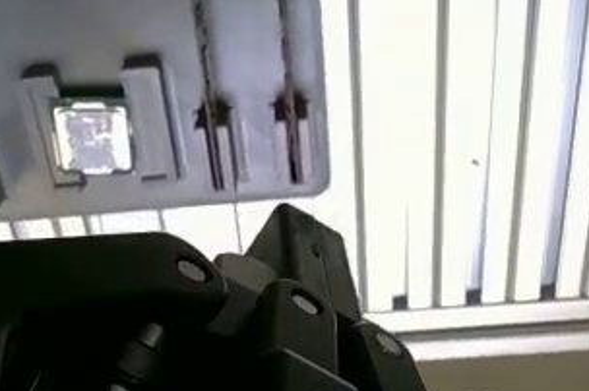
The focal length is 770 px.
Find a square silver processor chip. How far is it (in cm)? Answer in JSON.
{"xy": [92, 140], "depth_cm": 35.1}
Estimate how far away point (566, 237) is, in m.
0.394
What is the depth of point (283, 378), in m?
0.093
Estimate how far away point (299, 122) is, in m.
0.343
